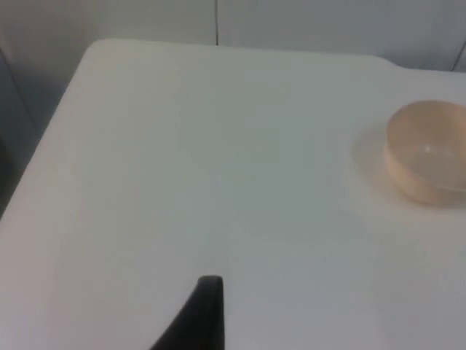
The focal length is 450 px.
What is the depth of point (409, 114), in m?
0.575
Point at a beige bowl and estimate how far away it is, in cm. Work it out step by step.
Location: (424, 152)
Edges: (425, 100), (425, 203)
Apparent span = 203 − 100 = 103 px
True span ≈ 13.2 cm
Distance = focal length × true span ÷ apparent span = 450 × 13.2 ÷ 103 = 57.7 cm
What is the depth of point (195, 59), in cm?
73.0
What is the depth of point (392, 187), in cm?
57.3
